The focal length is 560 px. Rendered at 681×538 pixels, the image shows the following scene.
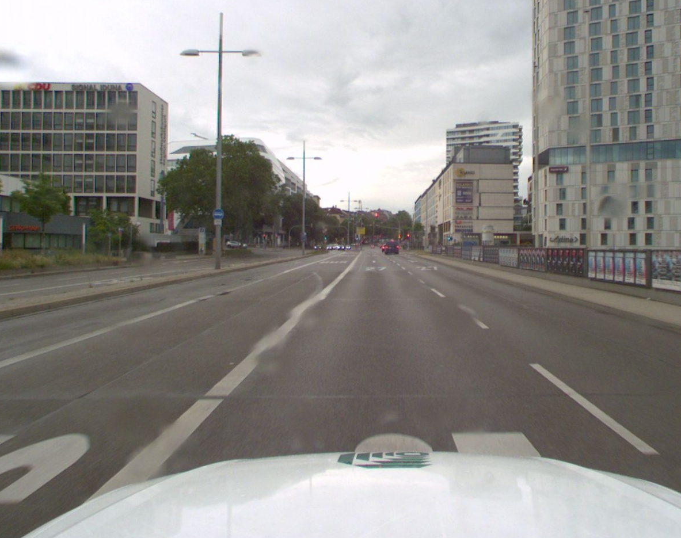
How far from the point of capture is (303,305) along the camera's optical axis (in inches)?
563

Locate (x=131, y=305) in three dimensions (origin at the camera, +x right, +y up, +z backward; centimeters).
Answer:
(-545, -91, -1527)

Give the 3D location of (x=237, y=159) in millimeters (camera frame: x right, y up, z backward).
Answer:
(-13720, 14917, -76513)

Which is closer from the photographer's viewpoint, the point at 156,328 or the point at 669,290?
the point at 156,328

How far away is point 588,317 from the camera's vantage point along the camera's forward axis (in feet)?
36.3

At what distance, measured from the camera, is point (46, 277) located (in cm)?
3388

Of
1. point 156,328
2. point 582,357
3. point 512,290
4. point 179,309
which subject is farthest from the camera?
point 512,290

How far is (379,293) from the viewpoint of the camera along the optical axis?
17709mm

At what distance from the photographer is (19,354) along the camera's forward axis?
875 centimetres

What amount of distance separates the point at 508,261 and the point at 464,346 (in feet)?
64.5

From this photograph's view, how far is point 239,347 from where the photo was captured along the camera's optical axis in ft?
28.5

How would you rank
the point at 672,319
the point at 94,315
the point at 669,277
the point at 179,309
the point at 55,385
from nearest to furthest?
1. the point at 55,385
2. the point at 672,319
3. the point at 669,277
4. the point at 94,315
5. the point at 179,309

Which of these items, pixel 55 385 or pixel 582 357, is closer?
pixel 55 385

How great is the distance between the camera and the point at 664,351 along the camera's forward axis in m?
7.69

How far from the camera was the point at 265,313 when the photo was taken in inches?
511

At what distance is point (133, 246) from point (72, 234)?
9051 millimetres

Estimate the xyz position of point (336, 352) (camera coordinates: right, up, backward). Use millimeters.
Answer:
(-21, -1166, -8072)

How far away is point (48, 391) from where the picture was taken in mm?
6332

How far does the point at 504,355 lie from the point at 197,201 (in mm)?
76804

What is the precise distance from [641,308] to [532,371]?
21.0 ft

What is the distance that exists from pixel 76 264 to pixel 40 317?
28.5 meters

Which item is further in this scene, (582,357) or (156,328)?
(156,328)

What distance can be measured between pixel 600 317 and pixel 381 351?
220 inches
